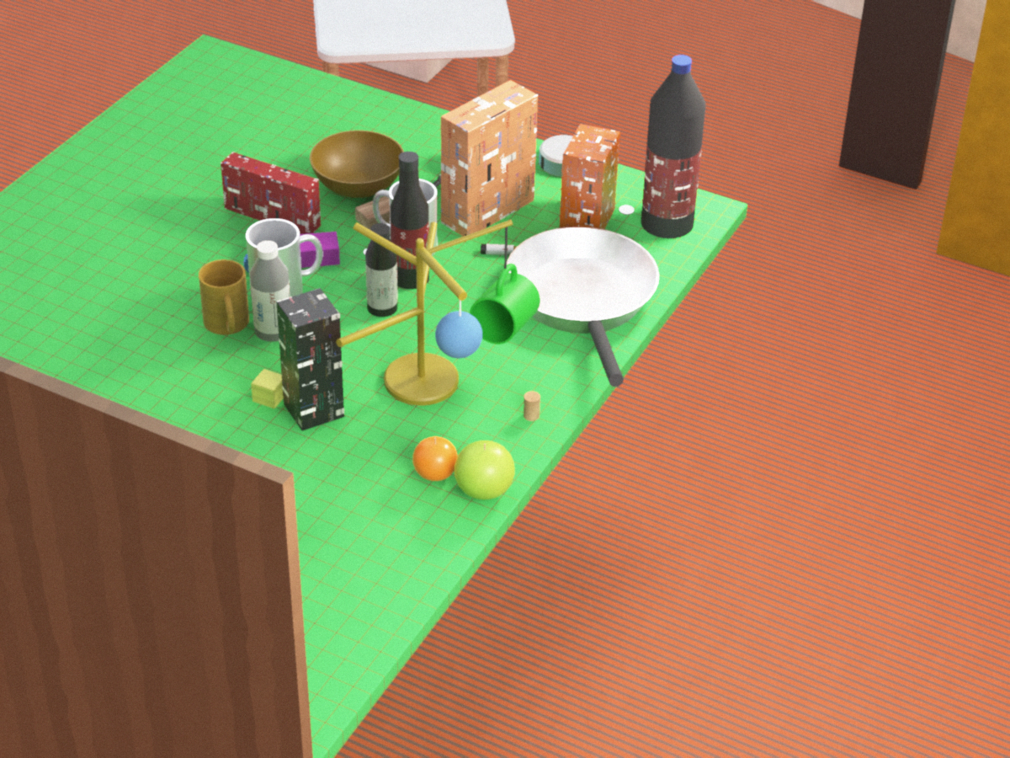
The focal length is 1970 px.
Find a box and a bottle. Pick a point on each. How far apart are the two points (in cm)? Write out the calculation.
Box: at (270, 192), depth: about 319.6 cm
Bottle: at (408, 217), depth: about 302.7 cm
Gap in the image plane: about 23.8 cm
Depth gap = 319.6 - 302.7 = 16.9 cm
Total distance = sqrt(gap in the image plane^2 + depth gap^2) = sqrt(23.8^2 + 16.9^2) = 29.2 cm
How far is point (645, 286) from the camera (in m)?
3.104
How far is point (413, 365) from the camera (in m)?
2.954
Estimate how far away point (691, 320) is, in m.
4.384
